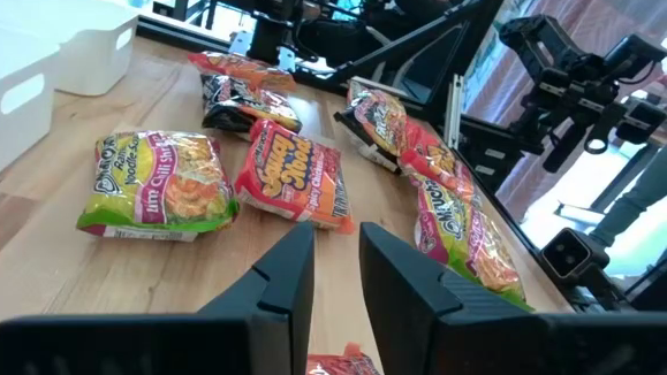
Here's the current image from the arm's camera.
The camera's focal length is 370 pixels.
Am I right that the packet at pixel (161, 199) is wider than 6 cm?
yes
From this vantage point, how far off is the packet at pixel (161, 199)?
27.4 cm
